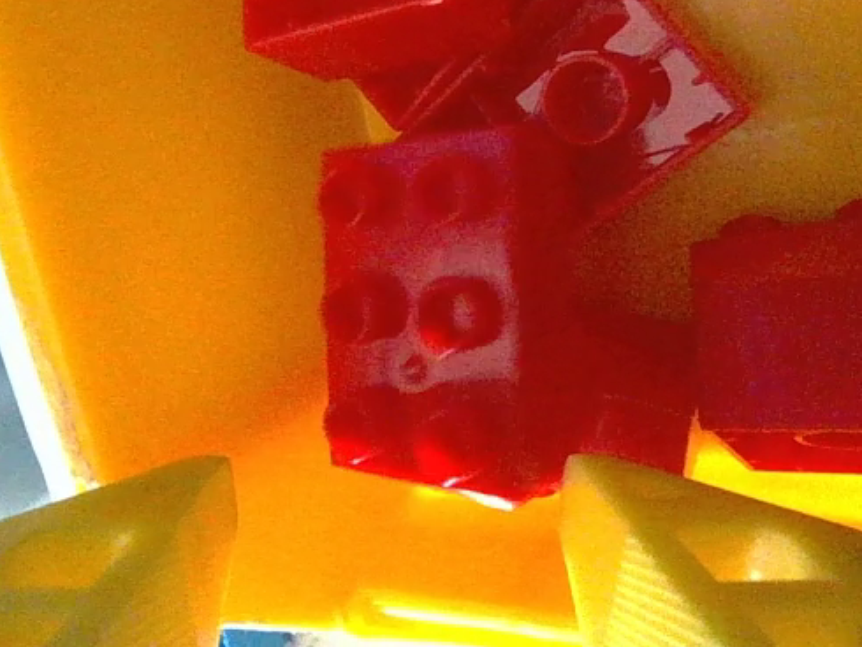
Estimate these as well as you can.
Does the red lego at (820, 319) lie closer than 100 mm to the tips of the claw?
Yes

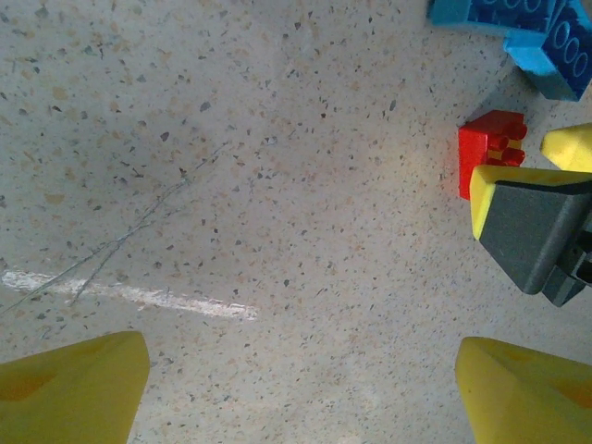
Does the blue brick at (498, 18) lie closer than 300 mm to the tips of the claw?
Yes

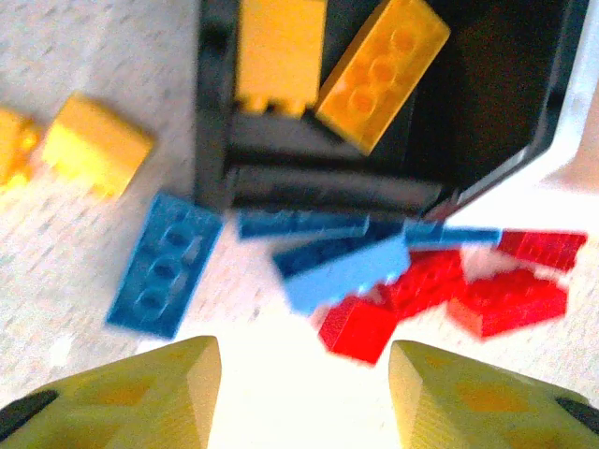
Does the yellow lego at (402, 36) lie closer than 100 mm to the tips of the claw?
No

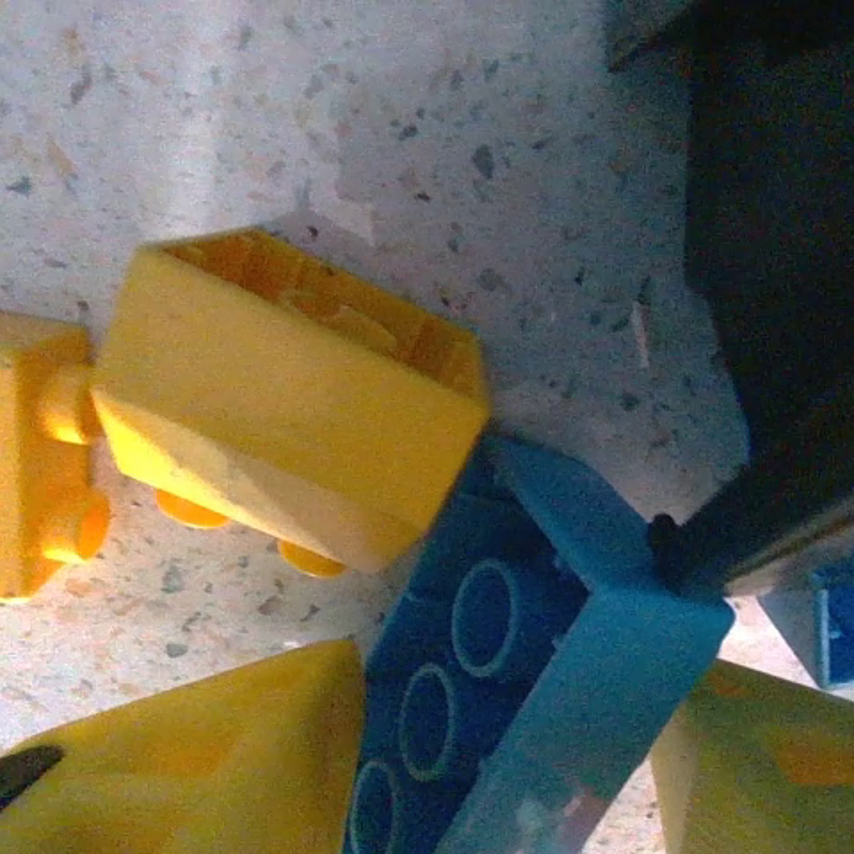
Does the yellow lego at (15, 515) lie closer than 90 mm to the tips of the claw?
Yes

